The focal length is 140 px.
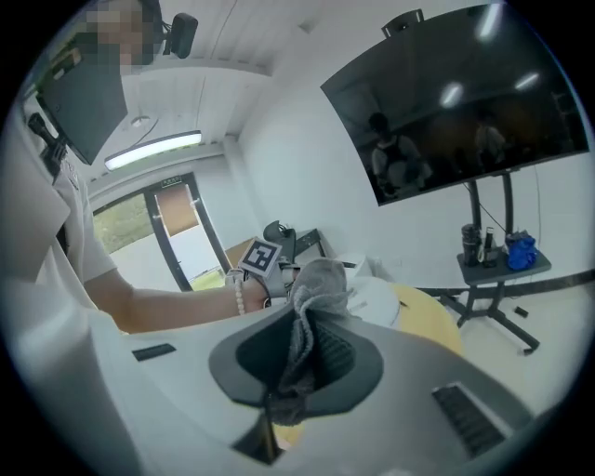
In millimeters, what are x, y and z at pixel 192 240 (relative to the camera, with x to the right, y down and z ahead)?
(-1791, 81, 2028)

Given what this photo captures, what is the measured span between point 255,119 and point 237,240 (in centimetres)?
184.9

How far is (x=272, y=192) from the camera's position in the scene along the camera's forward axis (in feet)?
6.081

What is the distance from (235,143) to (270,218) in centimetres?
143.3

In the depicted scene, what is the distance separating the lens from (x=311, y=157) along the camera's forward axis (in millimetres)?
1233

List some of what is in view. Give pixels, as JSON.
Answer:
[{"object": "kettle", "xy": [376, 297]}, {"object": "grey cloth", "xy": [322, 283]}]

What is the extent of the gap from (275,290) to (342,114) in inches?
30.27

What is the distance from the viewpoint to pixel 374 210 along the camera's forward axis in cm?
103.7

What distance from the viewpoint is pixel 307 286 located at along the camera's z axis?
0.100 m

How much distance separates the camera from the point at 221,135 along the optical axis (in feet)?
6.114

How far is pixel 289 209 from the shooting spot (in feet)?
5.745

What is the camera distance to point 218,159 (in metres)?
2.129

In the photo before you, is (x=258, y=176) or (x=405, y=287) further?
(x=258, y=176)

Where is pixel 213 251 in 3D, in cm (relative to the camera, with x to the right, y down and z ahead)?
(-149.9, 27.9, 221.4)

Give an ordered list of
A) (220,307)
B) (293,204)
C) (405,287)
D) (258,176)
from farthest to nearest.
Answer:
(258,176) > (293,204) > (405,287) > (220,307)

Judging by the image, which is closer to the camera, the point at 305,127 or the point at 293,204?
the point at 305,127

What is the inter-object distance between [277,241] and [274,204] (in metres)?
0.831

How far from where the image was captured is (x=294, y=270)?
0.798ft
